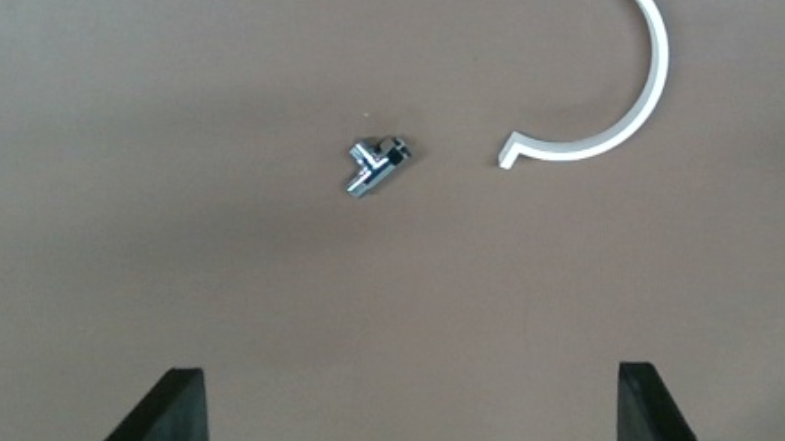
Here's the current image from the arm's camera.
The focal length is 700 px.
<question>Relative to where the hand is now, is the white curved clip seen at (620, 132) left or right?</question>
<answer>Right</answer>
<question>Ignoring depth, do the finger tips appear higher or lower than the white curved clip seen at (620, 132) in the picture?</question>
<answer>Lower</answer>
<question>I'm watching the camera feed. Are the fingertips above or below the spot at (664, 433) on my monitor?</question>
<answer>Above</answer>
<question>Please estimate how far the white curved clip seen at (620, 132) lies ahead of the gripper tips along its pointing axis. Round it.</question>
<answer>About 0.39 metres</answer>
